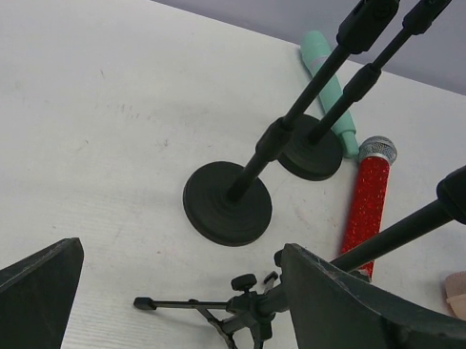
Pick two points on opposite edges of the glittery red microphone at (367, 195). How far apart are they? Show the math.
True span ≈ 3.7 cm
Edge pixels: (354, 193), (383, 199)
Span in the image = sqrt((383 - 354)^2 + (199 - 193)^2) = 30 px
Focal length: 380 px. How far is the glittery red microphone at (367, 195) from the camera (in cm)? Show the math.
Depth = focal length * true span / span in the image = 380 * 3.7 / 30 = 46.9 cm
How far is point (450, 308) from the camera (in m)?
0.471
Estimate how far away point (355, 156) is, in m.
0.541
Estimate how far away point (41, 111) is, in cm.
44.3
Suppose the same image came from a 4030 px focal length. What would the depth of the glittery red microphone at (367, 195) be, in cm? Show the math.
Depth = focal length * true span / span in the image = 4030 * 3.7 / 30 = 497.0 cm
